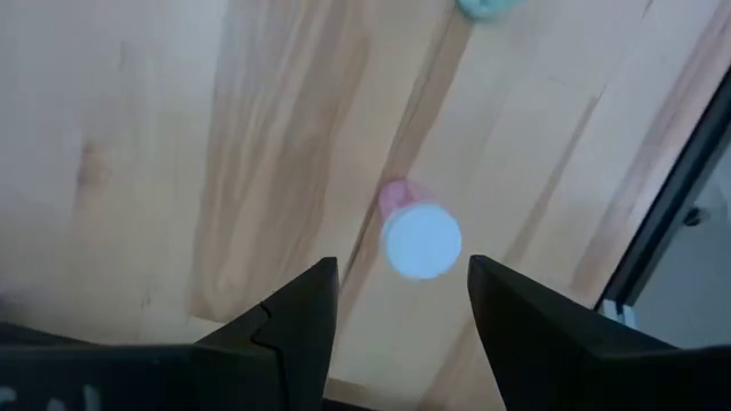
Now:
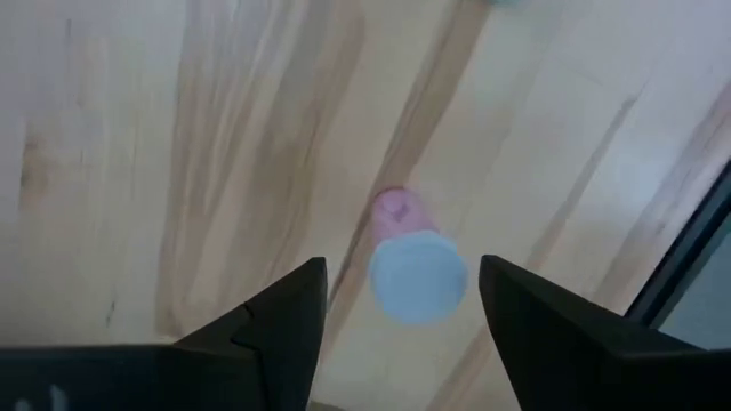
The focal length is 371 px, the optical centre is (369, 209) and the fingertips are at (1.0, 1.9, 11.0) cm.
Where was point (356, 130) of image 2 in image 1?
[365, 129]
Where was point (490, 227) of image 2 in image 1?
[479, 215]
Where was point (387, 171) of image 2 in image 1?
[391, 165]
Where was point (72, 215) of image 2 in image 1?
[119, 210]
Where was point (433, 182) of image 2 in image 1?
[431, 174]
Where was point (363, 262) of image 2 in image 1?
[373, 242]
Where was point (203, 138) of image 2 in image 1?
[234, 138]
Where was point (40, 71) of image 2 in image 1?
[98, 86]
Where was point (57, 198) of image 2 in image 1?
[107, 195]
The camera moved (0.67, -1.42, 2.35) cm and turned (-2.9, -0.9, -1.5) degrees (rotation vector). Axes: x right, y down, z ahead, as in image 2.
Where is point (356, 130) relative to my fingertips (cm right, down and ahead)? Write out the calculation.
Match in image 1: (365, 129)
Lens distortion: small
Without the rotation = (365, 129) rotated by (2.9, 0.9, 1.5) degrees = (373, 109)
Disparity in y = 109 − 130 = -21 px
Pixels from centre = 109 − 209 = -100 px
Depth = (focal length × move down − pixels from centre × move ahead) / disparity = (371 × (-1.42) − (-100) × 2.35) / (-21) = (-526.82 − (-235)) / (-21) = -291.82 / (-21) = 13.9 cm
Right of the camera = (x − centre x) × depth / focal length = (356 − 369) × 13.9 / 371 = -0.5 cm
Down from the camera = (y − centre y) × depth / focal length = (130 − 209) × 13.9 / 371 = -3.0 cm
From the fingertips = (right, down, depth) − fingertips = (-0.5, -3.0, 13.9) − (1.0, 1.9, 11.0) = (-1.5, -4.9, 2.9) cm
Between the fingers? no
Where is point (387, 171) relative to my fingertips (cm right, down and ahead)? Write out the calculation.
Match in image 1: (391, 165)
Lens distortion: small
Without the rotation = (391, 165) rotated by (2.9, 0.9, 1.5) degrees = (398, 146)
Disparity in y = 146 − 171 = -25 px
Pixels from centre = 146 − 209 = -63 px
Depth = (focal length × move down − pixels from centre × move ahead) / disparity = (371 × (-1.42) − (-63) × 2.35) / (-25) = (-526.82 − (-148.05)) / (-25) = -378.77 / (-25) = 15.2 cm
Right of the camera = (x − centre x) × depth / focal length = (387 − 369) × 15.2 / 371 = 0.7 cm
Down from the camera = (y − centre y) × depth / focal length = (171 − 209) × 15.2 / 371 = -1.6 cm
From the fingertips = (right, down, depth) − fingertips = (0.7, -1.6, 15.2) − (1.0, 1.9, 11.0) = (-0.3, -3.5, 4.2) cm
Between the fingers? no
